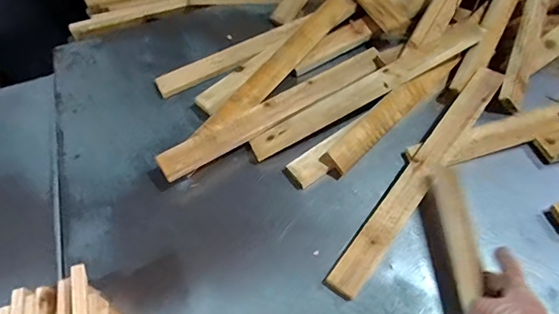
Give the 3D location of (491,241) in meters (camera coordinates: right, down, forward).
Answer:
(0.333, 0.132, 0.662)

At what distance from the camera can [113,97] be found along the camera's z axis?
89.8 centimetres

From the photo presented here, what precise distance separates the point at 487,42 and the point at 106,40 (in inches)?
33.64

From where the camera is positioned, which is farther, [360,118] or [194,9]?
[194,9]

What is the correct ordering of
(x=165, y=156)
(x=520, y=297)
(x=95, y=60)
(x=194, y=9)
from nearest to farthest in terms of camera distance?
1. (x=520, y=297)
2. (x=165, y=156)
3. (x=95, y=60)
4. (x=194, y=9)

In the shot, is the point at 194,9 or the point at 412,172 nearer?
the point at 412,172

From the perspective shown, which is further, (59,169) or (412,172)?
(59,169)

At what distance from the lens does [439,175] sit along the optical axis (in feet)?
2.350

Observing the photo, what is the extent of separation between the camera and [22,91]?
942mm

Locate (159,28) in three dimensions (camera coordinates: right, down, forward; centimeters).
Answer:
(-29.2, -31.2, 102.7)

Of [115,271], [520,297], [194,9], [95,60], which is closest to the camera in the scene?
[520,297]

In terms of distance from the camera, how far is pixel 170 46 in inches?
39.32

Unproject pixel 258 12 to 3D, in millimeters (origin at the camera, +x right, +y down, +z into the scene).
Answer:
(-52, -356, 1041)

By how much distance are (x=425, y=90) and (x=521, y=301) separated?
17.45 inches

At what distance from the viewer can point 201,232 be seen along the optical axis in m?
0.713

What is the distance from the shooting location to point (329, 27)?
3.011 ft

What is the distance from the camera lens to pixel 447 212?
688mm

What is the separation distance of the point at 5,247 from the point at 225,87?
481 millimetres

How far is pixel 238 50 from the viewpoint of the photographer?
93.7 centimetres

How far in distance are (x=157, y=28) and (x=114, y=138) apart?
339mm

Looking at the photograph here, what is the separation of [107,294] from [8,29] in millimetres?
1007

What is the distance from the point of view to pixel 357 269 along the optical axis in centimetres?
64.9

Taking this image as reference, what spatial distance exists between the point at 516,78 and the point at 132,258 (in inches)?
31.53
